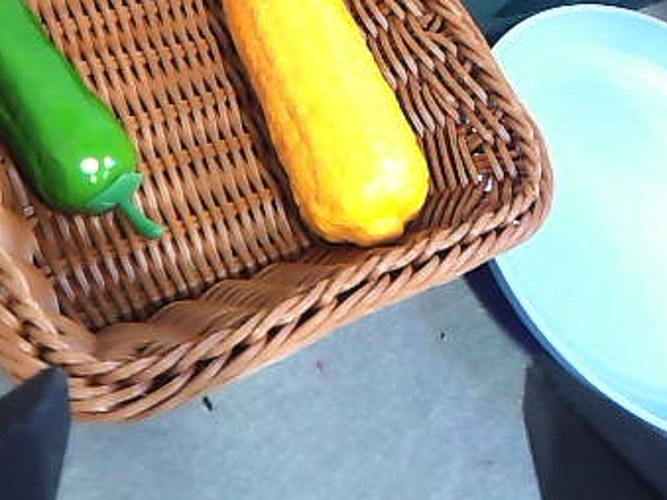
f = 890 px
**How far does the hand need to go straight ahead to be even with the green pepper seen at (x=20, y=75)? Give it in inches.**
About 6.5 in.

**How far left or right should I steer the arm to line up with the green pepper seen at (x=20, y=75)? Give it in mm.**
Around 88 mm to the left.

